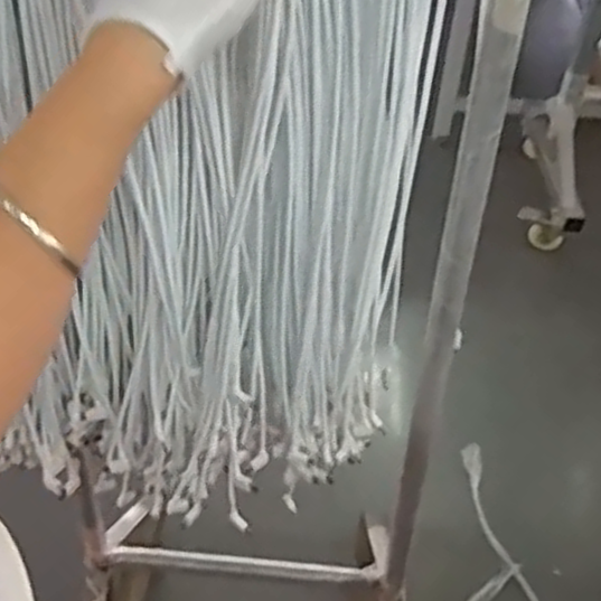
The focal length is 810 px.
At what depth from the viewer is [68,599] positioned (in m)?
0.991

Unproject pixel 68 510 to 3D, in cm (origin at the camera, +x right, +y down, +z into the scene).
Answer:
(-28.9, 25.9, 98.7)

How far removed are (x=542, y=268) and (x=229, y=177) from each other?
5.457ft

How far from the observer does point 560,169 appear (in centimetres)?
195.5

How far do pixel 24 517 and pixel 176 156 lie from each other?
636 millimetres

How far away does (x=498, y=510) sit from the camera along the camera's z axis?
1542mm

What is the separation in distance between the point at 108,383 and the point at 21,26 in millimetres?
305

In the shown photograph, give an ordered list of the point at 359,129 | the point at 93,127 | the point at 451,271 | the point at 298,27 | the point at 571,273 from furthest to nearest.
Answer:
the point at 571,273 > the point at 451,271 > the point at 359,129 > the point at 298,27 > the point at 93,127

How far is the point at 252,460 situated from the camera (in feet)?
2.305

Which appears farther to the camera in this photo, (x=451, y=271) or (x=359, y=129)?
(x=451, y=271)

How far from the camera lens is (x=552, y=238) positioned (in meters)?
1.894

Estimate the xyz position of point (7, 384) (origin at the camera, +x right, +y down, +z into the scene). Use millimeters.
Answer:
(-128, 36, 342)

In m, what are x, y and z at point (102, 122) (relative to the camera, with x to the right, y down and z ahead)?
(-0.083, -0.075, 0.328)

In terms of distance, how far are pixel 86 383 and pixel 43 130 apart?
0.343 metres

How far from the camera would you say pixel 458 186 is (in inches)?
24.51

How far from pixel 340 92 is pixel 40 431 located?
376 mm

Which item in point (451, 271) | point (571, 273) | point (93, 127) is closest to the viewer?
point (93, 127)

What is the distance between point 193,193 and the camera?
520 millimetres

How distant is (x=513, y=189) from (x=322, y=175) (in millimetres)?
1797

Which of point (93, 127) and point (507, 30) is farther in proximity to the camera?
point (507, 30)

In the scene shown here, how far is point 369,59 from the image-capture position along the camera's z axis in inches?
19.16

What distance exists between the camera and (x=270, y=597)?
1.220m
